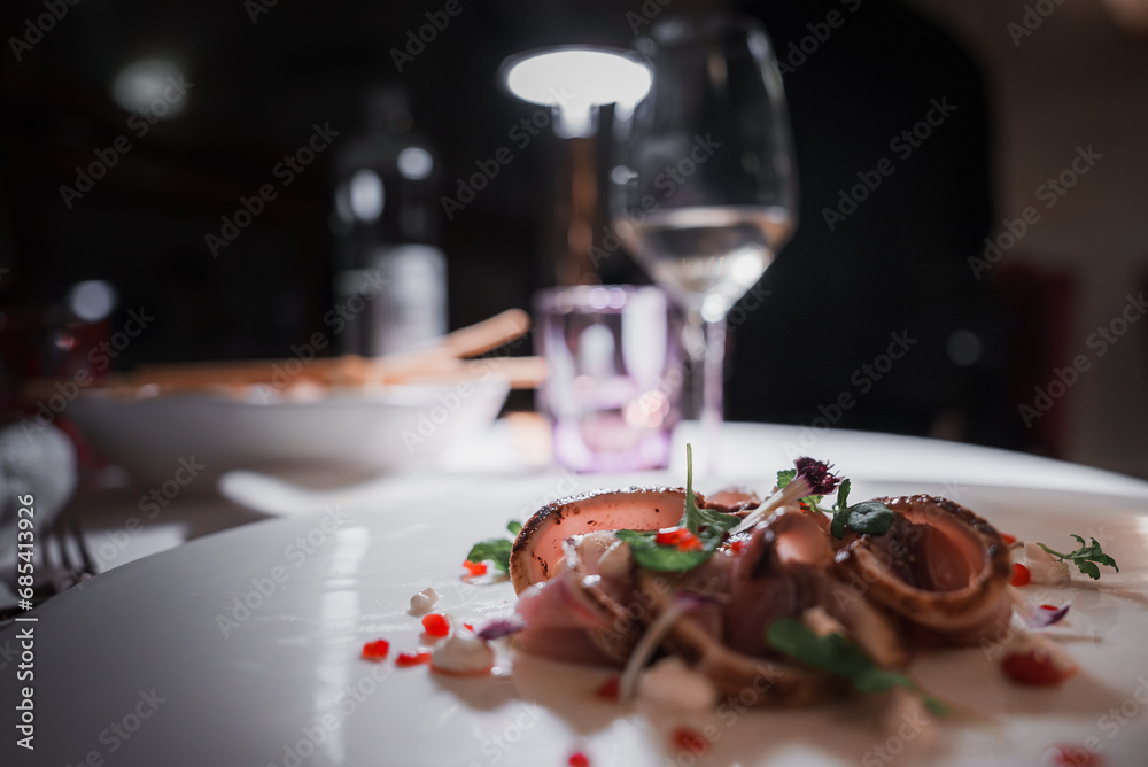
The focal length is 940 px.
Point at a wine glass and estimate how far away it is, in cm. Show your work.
Location: (706, 184)
Opposite edges: (703, 466), (710, 18)
Apparent span = sqrt((710 - 703)**2 + (466 - 18)**2) = 448 px
Real span ~ 21.7 cm
Depth = focal length * real span / apparent span = 940 * 21.7 / 448 = 45.5 cm
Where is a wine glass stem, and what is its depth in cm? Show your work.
Location: (712, 393)
Opposite edges: (708, 473), (716, 320)
Apparent span = sqrt((716 - 708)**2 + (473 - 320)**2) = 153 px
Real span ~ 7.0 cm
Depth = focal length * real span / apparent span = 940 * 7.0 / 153 = 43.0 cm
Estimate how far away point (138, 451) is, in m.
0.394
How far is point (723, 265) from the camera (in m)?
0.454
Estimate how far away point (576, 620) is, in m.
0.217
